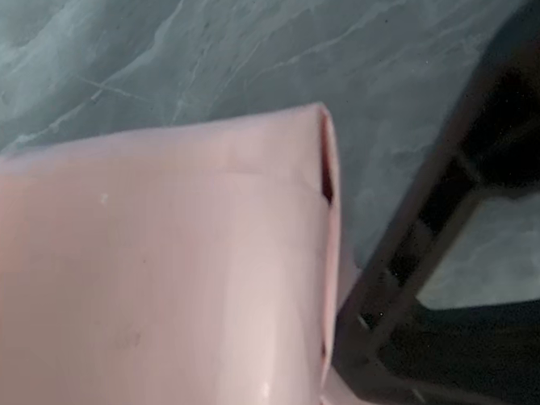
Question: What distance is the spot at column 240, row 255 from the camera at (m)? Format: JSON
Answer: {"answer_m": 0.091}

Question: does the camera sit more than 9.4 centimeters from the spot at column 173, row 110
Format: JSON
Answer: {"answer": true}

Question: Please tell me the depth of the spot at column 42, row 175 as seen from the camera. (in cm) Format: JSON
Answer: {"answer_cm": 10.9}

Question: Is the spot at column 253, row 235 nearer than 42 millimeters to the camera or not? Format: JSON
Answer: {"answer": false}

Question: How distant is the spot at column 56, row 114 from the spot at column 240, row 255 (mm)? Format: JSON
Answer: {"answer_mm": 156}

